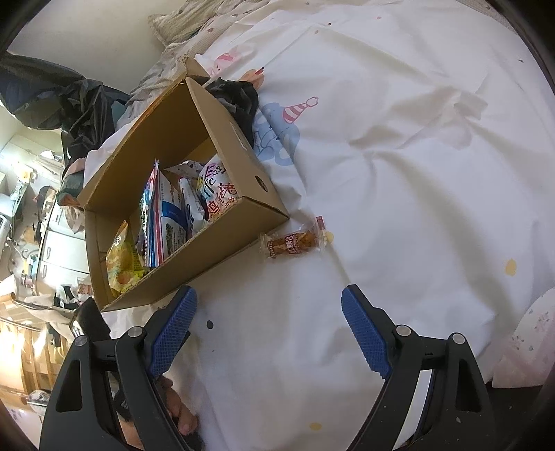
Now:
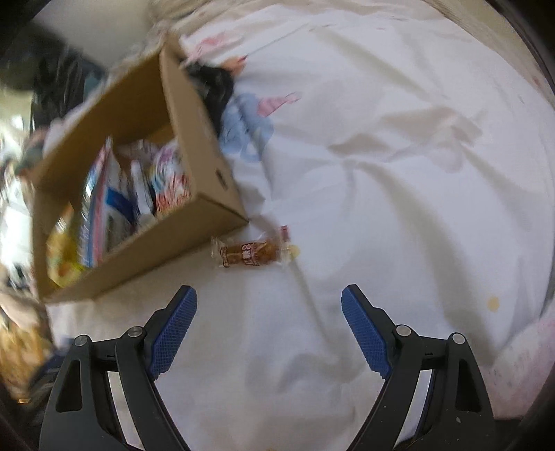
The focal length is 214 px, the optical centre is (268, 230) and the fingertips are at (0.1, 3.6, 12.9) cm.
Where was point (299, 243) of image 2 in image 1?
[333, 229]
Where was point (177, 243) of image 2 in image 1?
[229, 242]
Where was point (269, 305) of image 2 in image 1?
[312, 286]
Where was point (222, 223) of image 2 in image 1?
[267, 221]
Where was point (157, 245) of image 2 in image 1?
[212, 245]
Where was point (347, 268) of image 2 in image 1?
[375, 248]
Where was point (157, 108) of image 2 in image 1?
[193, 128]
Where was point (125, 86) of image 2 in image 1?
[159, 112]
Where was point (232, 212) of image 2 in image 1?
[274, 210]
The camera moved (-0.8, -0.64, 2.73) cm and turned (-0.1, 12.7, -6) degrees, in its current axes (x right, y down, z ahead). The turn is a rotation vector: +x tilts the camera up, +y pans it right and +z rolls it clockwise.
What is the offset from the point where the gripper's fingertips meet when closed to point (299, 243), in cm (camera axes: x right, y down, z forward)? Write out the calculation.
In image 1: (333, 229)
Lens distortion: too large to triangulate
Depth ≈ 15.5 cm
Right of the camera = (x - centre x) * depth / focal length = (299 - 268) * 15.5 / 214 = 2.2 cm
Down from the camera = (y - centre y) * depth / focal length = (243 - 230) * 15.5 / 214 = 0.9 cm
From the fingertips = (right, down, depth) - fingertips = (2.2, 0.9, 15.5) - (0.1, 3.6, 12.9) = (2.1, -2.7, 2.6) cm
Would the fingertips close on that exact spot? no
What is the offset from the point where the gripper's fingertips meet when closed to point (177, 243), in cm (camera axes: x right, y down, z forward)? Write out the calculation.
In image 1: (229, 242)
Lens distortion: small
Corrected for the turn = (229, 242) rotated by (0.1, -12.7, 6) degrees = (176, 235)
Shift in y = 235 - 243 = -8 px, too small to triangulate
Depth ≈ 15.3 cm
Right of the camera ≈ -6.9 cm
Down from the camera ≈ 1.0 cm
From the fingertips = (right, down, depth) - fingertips = (-6.9, 1.0, 15.3) - (0.1, 3.6, 12.9) = (-7.0, -2.6, 2.4) cm
Would the fingertips close on that exact spot? no
